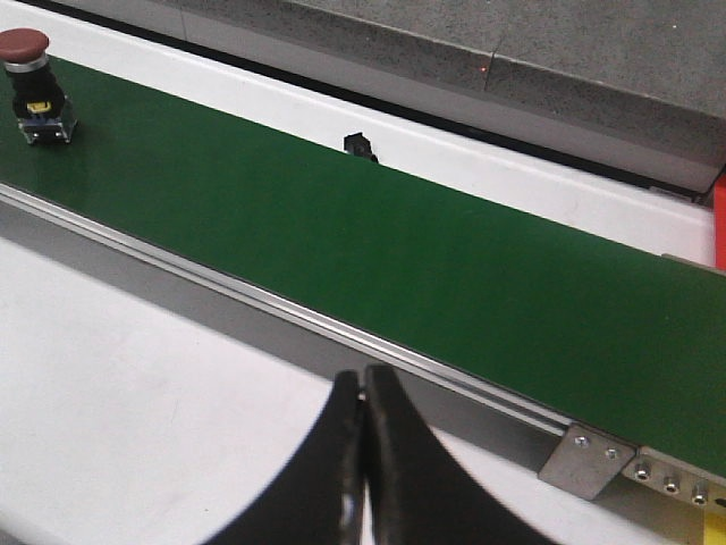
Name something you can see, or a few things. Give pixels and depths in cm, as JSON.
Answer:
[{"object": "white table", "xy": [137, 387], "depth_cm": 36.4}]

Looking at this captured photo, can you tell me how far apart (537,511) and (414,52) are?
1.321 ft

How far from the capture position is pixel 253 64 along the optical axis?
0.641 metres

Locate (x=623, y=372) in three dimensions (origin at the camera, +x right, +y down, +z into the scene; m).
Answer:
(0.147, 0.063, 0.313)

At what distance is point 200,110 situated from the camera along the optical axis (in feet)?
1.522

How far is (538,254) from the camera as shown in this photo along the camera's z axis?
0.372 metres

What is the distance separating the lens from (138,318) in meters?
0.401

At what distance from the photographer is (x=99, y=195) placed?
0.386m

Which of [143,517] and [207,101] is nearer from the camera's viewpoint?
[143,517]

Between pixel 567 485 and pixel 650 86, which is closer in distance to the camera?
pixel 567 485

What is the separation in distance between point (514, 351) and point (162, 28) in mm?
573

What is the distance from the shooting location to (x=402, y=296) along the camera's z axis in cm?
34.0

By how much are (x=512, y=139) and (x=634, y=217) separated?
13.8cm

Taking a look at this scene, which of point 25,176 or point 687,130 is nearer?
point 25,176

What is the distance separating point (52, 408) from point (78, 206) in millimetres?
131

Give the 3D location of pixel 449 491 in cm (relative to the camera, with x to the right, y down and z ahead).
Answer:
(1.1, 2.9, 7.0)

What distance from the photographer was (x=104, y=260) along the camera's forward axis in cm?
43.5

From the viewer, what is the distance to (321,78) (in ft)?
2.016
